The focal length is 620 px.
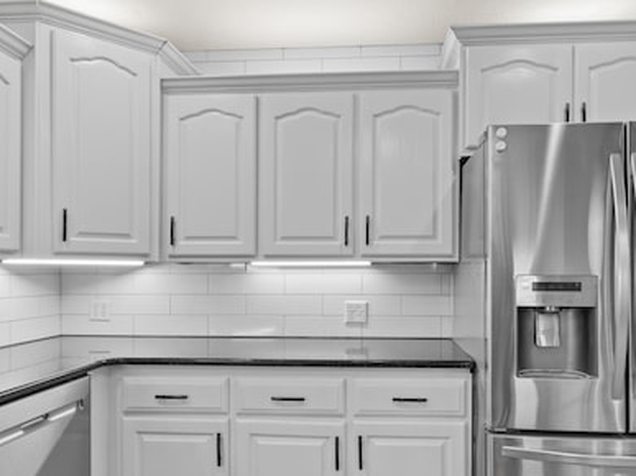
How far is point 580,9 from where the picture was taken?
2.87 meters

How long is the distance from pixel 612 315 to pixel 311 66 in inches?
79.8

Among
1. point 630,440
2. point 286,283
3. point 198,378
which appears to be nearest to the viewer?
point 630,440

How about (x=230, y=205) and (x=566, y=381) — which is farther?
(x=230, y=205)

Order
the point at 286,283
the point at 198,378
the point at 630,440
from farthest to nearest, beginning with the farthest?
the point at 286,283
the point at 198,378
the point at 630,440

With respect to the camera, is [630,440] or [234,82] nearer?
[630,440]

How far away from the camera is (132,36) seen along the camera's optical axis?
2782 millimetres

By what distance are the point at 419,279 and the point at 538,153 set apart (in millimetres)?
1185

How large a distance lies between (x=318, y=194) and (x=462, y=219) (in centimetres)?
66

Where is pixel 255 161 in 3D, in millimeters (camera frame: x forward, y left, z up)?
(2878, 283, 348)

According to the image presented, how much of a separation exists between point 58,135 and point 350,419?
164 cm

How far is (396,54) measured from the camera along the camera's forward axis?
130 inches

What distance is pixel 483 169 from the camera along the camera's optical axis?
223cm

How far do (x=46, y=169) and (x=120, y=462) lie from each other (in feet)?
4.02

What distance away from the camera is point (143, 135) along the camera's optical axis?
285 cm

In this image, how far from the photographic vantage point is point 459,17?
9.75 ft

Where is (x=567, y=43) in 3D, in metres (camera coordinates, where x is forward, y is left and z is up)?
(2.69, -1.08, 0.84)

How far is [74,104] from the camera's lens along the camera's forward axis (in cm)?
262

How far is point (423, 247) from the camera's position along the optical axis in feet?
9.16

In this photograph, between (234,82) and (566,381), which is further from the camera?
(234,82)

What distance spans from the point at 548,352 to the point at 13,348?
7.27 feet

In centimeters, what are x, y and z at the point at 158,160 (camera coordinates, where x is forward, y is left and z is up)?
(291, 73, 36)

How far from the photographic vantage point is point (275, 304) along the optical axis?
10.6 feet
